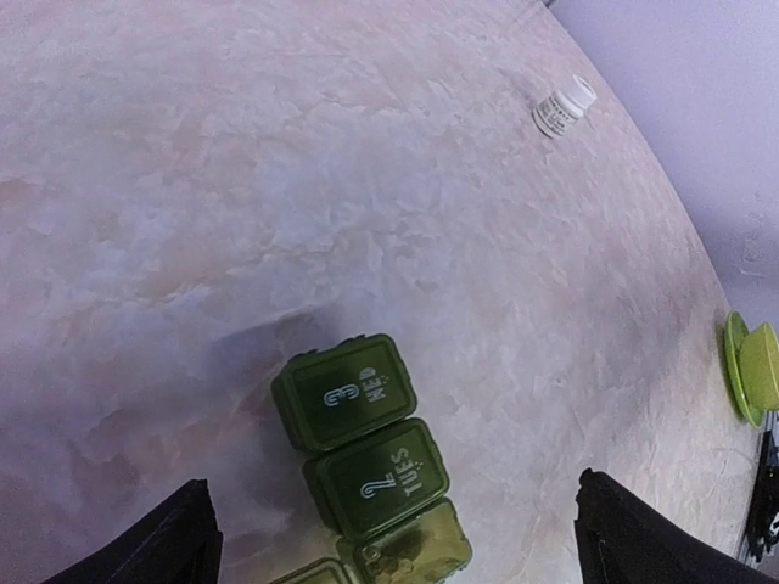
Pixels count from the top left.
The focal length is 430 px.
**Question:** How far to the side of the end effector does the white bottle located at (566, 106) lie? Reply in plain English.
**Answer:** The left/right gap between the gripper fingers and the white bottle located at (566, 106) measures 134 mm right.

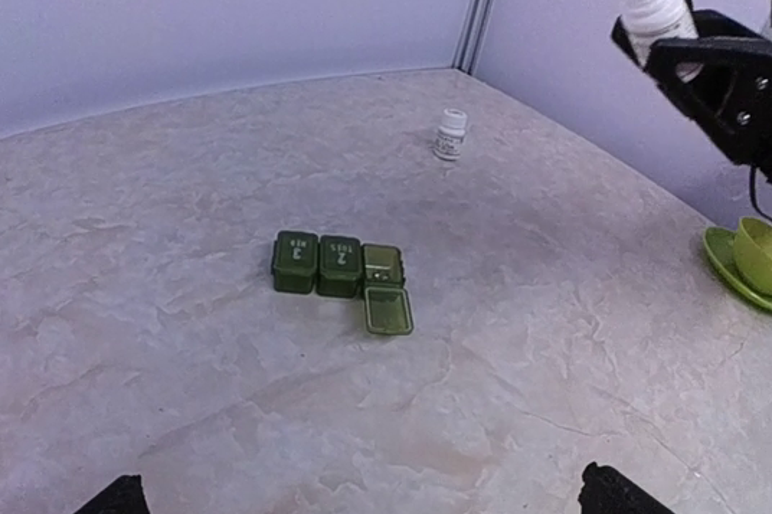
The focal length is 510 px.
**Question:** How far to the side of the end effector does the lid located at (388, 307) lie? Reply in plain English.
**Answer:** The left/right gap between the gripper fingers and the lid located at (388, 307) measures 18 mm right.

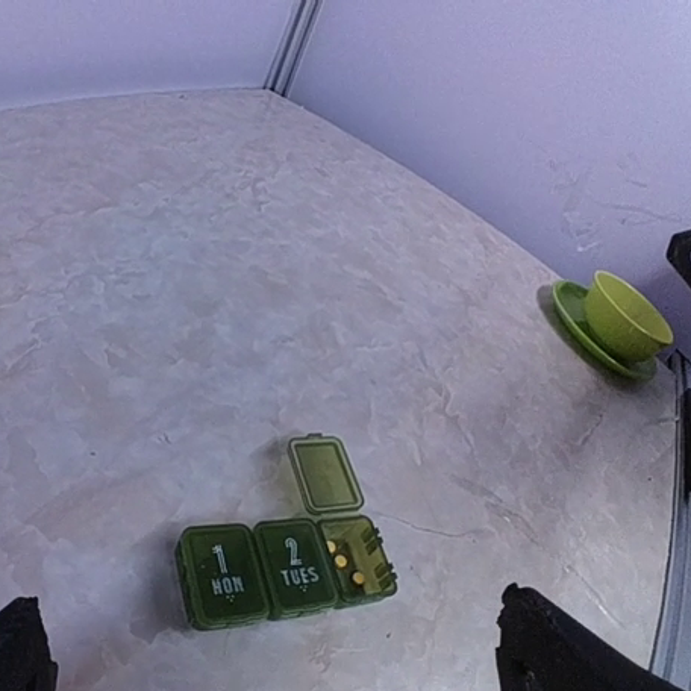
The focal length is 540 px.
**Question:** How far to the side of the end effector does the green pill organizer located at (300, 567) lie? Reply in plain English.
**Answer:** The left/right gap between the gripper fingers and the green pill organizer located at (300, 567) measures 12 mm right.

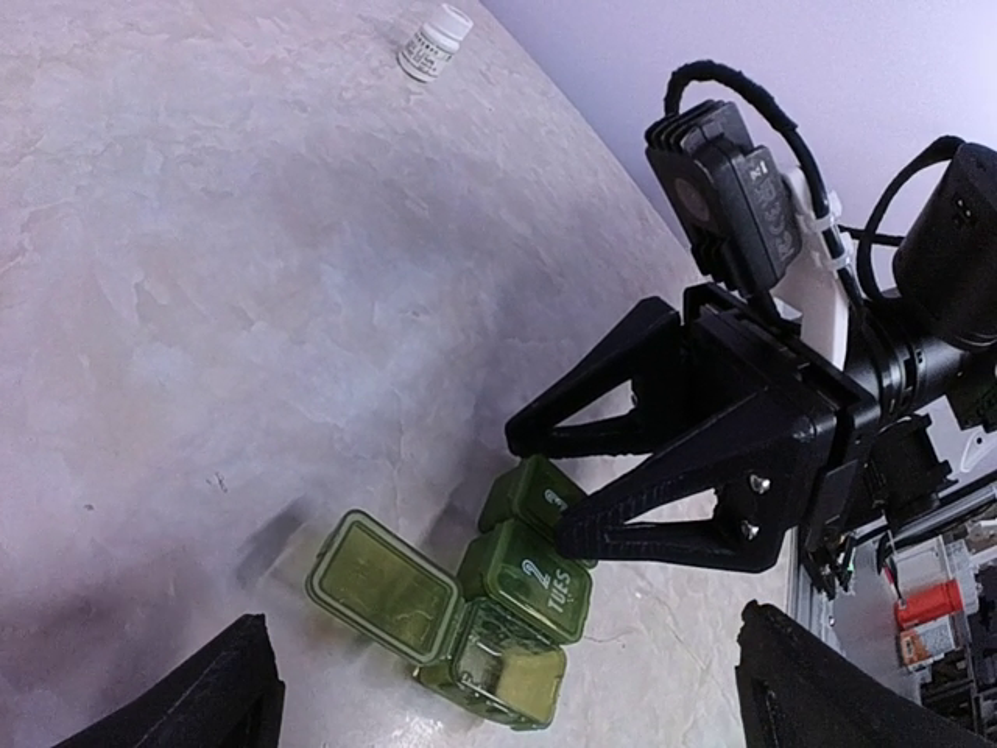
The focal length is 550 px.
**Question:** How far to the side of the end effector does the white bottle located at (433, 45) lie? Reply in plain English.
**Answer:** The left/right gap between the gripper fingers and the white bottle located at (433, 45) measures 42 mm left.

